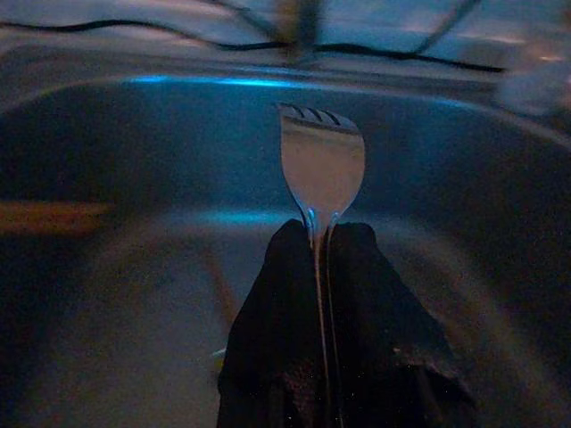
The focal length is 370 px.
Which would the camera see as farther away: the spot at pixel column 51, row 346 or the spot at pixel column 325, row 402? Use a full sentence.
Of the spot at pixel column 51, row 346 and the spot at pixel column 325, row 402, the one farther from the camera is the spot at pixel column 51, row 346.
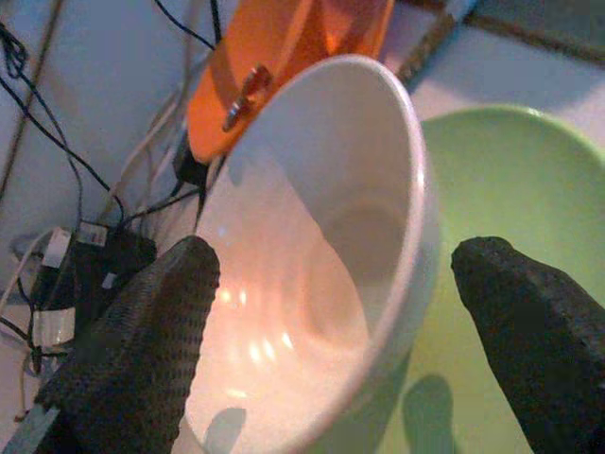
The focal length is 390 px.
Which would the camera see as farther away: the spot at pixel column 440, row 413 or the spot at pixel column 411, row 272? Use a full sentence.
Of the spot at pixel column 440, row 413 and the spot at pixel column 411, row 272, the one farther from the camera is the spot at pixel column 440, row 413.
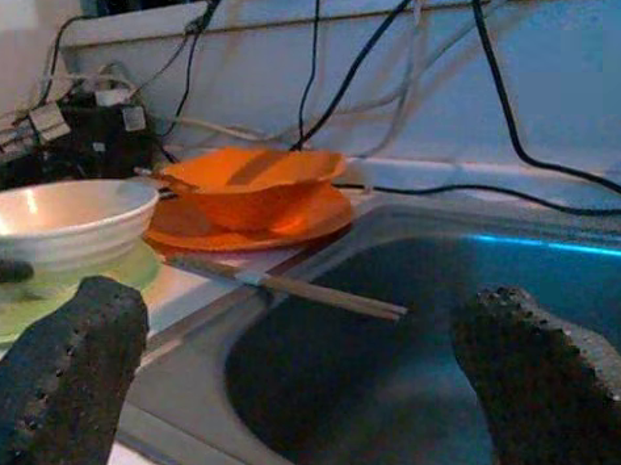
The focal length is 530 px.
Which would the camera see as farther away: the spot at pixel column 461, row 251 or the spot at pixel column 154, row 359? Use a full sentence.
Of the spot at pixel column 461, row 251 and the spot at pixel column 154, row 359, the one farther from the camera is the spot at pixel column 461, row 251.
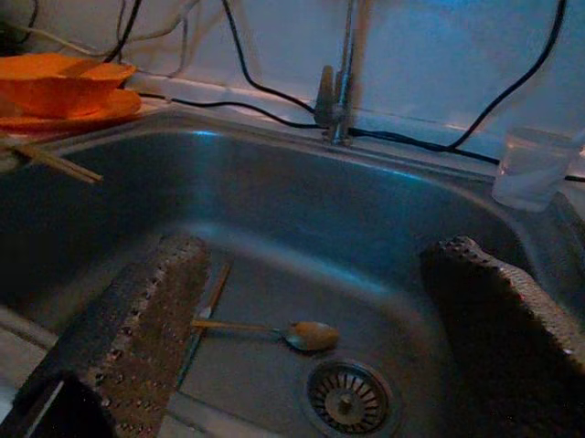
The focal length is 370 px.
Which would the camera see as farther away: the spot at pixel column 173, row 377 or the spot at pixel column 338, row 297? Use a full sentence.
Of the spot at pixel column 173, row 377 and the spot at pixel column 338, row 297, the one farther from the camera is the spot at pixel column 338, row 297.
